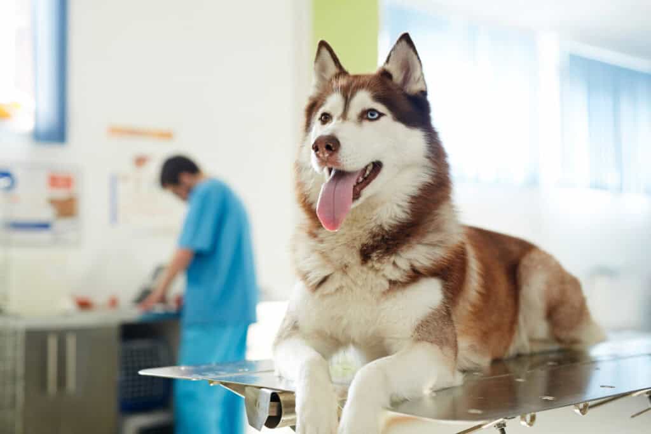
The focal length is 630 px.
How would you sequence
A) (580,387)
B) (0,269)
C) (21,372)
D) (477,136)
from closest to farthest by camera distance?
(580,387) → (21,372) → (0,269) → (477,136)

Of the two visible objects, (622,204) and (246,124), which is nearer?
(246,124)

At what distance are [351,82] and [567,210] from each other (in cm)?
399

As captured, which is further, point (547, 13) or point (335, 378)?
point (547, 13)

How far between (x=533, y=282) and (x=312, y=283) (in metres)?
0.58

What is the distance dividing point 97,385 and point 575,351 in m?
2.02

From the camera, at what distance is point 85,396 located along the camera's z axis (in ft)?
8.66

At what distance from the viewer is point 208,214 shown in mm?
2750

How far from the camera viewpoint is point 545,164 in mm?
4750

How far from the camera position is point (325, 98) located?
1147 mm

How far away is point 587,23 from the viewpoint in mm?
4395

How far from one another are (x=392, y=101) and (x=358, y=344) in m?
0.42

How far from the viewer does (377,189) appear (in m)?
1.05

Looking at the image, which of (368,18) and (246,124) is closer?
(368,18)

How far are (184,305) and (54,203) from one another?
101 cm

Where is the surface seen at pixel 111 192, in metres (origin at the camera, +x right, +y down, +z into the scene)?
(-1.15, -0.13, 3.38)

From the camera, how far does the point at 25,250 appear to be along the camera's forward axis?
10.3 ft

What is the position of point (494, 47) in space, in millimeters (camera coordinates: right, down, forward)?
(1231, -1233, 4578)

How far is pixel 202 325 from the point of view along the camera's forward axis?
2748 millimetres

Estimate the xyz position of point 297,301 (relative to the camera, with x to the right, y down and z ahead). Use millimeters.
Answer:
(-47, 145, 1078)

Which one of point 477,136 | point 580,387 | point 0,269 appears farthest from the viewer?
point 477,136

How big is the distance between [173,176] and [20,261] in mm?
890

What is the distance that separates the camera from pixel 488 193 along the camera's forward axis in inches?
171
